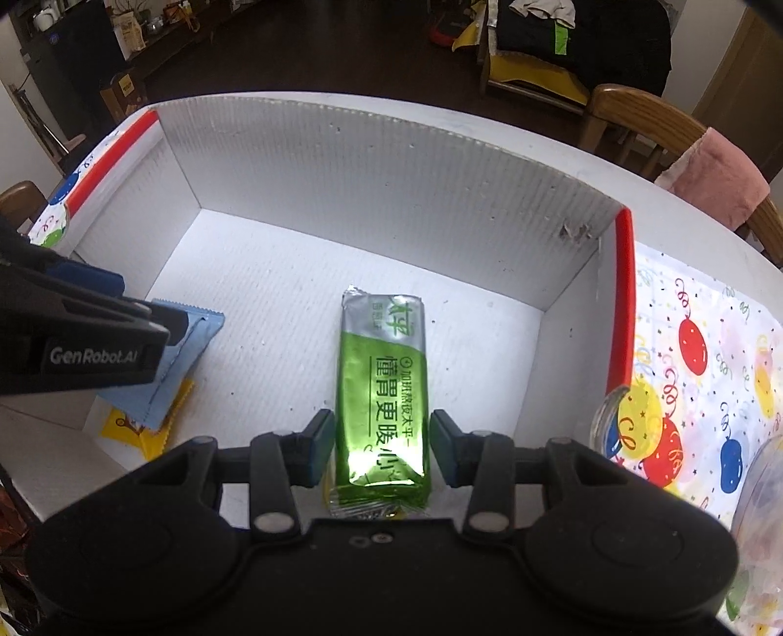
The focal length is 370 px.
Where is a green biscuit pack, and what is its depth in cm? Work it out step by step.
Position in the image: (384, 392)
Opposite edges: (382, 294), (382, 511)
Size in pixels = 511 - 294 = 217 px
True size ≈ 11.0 cm
Depth = focal length * true size / size in pixels = 370 * 11.0 / 217 = 18.8 cm
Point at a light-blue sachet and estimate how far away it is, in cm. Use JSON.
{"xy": [186, 362], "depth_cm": 18.9}
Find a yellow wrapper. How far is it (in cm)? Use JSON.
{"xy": [142, 431], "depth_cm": 17.1}
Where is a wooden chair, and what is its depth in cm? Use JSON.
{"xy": [646, 123], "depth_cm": 37.9}
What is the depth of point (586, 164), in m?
0.293
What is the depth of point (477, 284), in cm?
22.8
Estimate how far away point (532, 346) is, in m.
0.218
